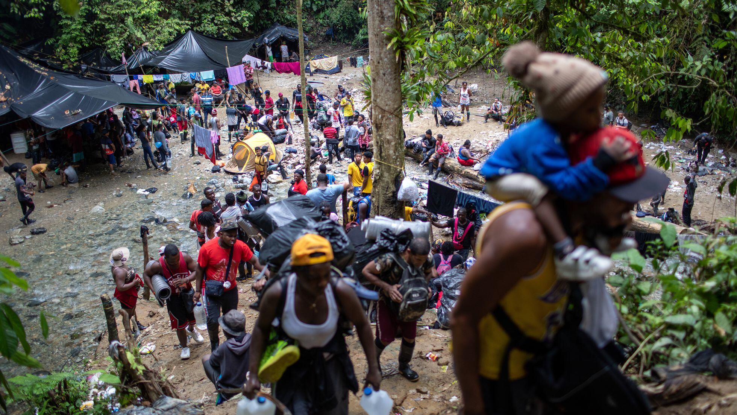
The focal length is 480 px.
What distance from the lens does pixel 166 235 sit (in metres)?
11.2

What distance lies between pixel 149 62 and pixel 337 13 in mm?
14256

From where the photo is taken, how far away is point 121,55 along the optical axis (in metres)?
24.0

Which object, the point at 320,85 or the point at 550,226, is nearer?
the point at 550,226

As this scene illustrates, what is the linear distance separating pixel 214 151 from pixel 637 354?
1385cm

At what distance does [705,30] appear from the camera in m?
6.38

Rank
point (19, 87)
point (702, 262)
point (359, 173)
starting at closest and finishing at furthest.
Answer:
1. point (702, 262)
2. point (359, 173)
3. point (19, 87)

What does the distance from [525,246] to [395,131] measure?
4588 millimetres

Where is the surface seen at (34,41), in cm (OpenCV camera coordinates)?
(-1769, -879, 2564)

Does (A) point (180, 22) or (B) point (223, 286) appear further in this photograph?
(A) point (180, 22)

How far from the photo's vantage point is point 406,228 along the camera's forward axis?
4414mm

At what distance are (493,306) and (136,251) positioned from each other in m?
10.7

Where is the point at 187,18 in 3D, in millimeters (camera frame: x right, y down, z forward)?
(-10594, -11022, 28312)

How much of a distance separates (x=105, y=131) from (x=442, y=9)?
720 inches

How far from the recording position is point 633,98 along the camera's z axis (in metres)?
6.39

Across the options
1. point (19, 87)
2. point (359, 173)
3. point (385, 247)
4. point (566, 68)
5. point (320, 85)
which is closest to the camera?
point (566, 68)

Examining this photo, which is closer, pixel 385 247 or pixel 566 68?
pixel 566 68

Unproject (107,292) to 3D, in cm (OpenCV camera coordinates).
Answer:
(-483, 158, 898)

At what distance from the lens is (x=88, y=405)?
4461 mm

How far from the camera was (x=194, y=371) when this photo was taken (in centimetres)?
581

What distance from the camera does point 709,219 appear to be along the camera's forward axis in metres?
12.7

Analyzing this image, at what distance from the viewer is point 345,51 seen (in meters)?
32.4

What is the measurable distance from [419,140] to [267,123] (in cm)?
565
